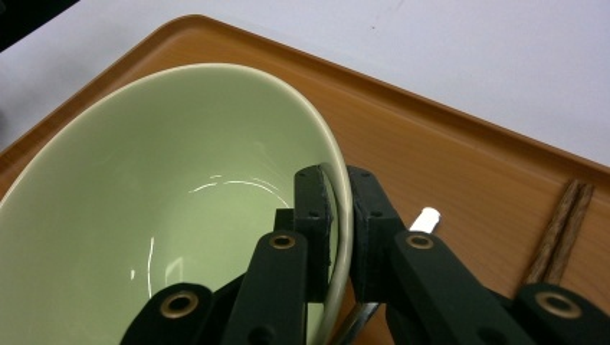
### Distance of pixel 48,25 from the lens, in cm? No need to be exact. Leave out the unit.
37

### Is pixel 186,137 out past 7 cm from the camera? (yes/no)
Yes.

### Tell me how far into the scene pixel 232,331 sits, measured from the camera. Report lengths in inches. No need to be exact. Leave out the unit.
2

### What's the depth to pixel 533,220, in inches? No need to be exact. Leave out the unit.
6

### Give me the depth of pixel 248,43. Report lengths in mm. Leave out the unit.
252

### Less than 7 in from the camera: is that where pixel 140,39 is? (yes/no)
No.

